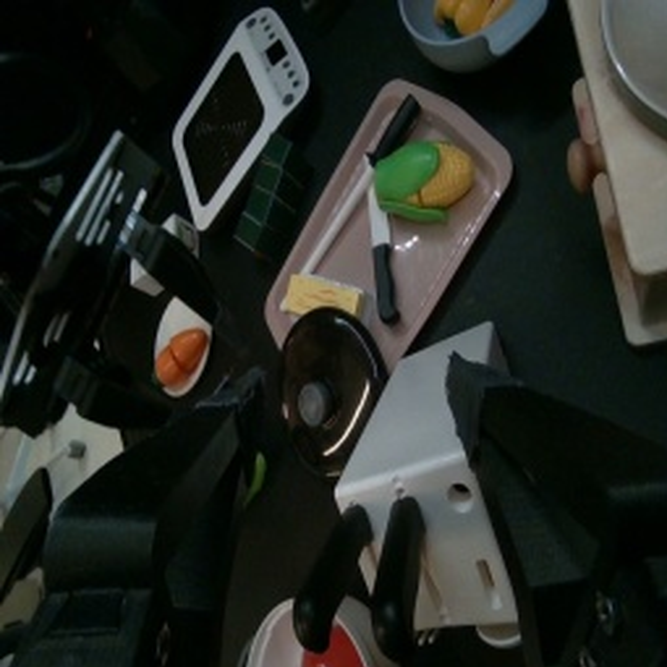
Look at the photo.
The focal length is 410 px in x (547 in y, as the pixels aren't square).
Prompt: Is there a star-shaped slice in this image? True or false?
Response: False

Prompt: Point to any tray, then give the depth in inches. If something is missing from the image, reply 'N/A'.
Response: 443,223, 13 inches

